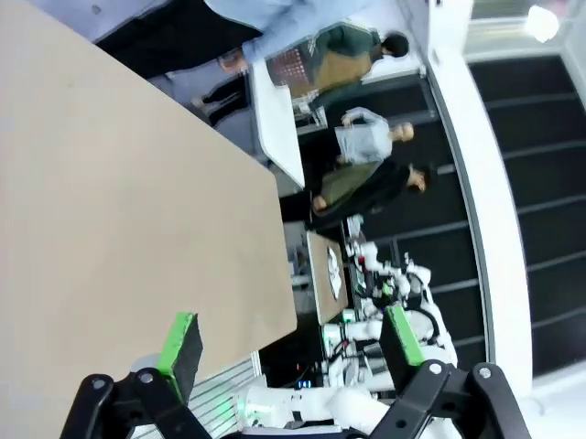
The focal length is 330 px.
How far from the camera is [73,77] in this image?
1.303 feet

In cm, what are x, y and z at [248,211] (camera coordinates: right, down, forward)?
(-12.8, -3.8, 97.6)

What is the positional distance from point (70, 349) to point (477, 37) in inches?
232.07

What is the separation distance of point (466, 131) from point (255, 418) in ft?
15.947

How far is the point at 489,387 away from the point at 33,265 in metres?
0.434

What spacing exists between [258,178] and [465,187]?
4306mm

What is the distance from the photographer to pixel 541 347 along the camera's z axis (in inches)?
139.40

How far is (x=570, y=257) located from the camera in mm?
3552

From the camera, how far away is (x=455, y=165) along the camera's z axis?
464.7 cm

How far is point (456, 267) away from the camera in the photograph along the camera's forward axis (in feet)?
14.570

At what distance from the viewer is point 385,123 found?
3.167 m

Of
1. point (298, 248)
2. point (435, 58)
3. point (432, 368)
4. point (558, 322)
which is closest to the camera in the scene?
point (432, 368)

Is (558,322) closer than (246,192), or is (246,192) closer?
(246,192)

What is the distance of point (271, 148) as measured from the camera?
134.5cm

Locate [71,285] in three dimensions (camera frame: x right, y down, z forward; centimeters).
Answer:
(-28.7, 8.0, 36.2)

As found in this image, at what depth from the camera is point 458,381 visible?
97mm

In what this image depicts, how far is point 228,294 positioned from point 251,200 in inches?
13.53

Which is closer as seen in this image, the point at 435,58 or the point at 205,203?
the point at 205,203

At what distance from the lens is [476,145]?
431.5 centimetres

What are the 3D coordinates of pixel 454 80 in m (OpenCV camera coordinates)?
(2.587, -2.287, 4.499)

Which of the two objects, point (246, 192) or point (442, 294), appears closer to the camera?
point (246, 192)

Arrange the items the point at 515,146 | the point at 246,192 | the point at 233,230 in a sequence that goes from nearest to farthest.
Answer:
the point at 233,230 < the point at 246,192 < the point at 515,146

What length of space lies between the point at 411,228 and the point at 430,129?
5.417 ft
